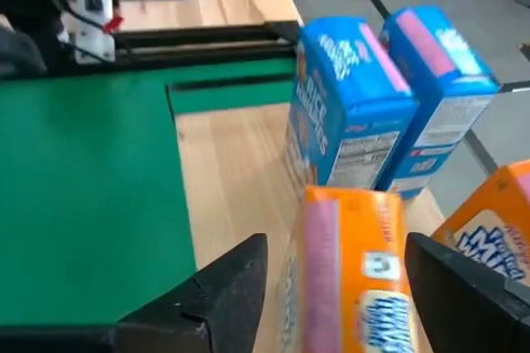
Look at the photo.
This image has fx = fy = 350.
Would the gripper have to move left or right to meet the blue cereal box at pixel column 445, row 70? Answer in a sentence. Relative to my fingers, the blue cereal box at pixel column 445, row 70 is on my right.
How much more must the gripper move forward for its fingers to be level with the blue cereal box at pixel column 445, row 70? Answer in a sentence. Depth-wise, along the approach, the blue cereal box at pixel column 445, row 70 lies in front of the fingers by 104 mm.
